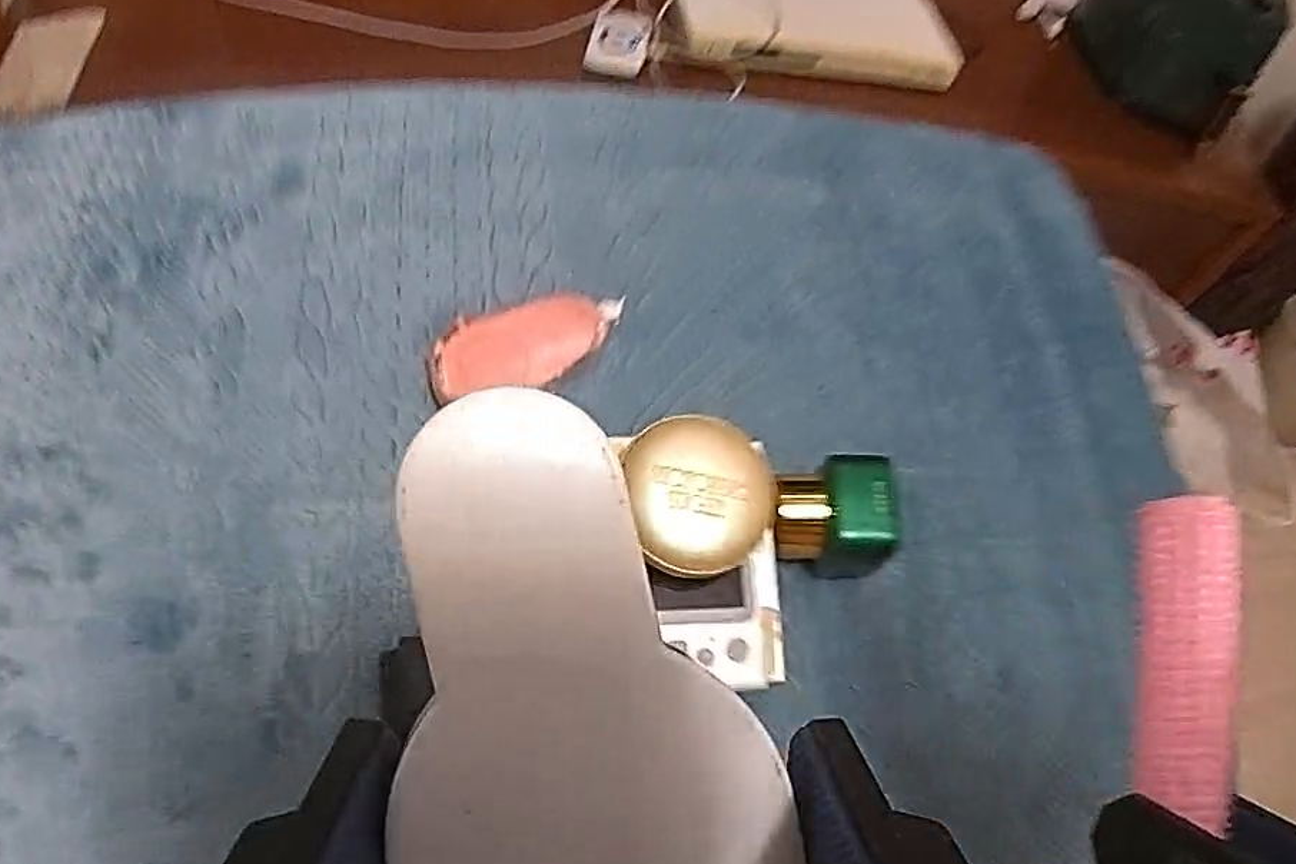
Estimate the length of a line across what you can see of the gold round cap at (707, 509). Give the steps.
Physical size ≈ 5.3 cm
Edge pixels: (684, 415), (724, 574)
Size in the image = √((724 − 684)² + (574 − 415)²) = 164 px
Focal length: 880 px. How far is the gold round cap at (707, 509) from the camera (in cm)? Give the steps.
Depth = focal length × physical size / size in the image = 880 × 5.3 / 164 = 28.4 cm
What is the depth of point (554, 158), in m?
0.376
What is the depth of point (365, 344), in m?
0.332
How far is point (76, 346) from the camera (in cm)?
31.8
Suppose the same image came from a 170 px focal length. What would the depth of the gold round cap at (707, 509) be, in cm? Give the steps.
Depth = focal length × physical size / size in the image = 170 × 5.3 / 164 = 5.5 cm
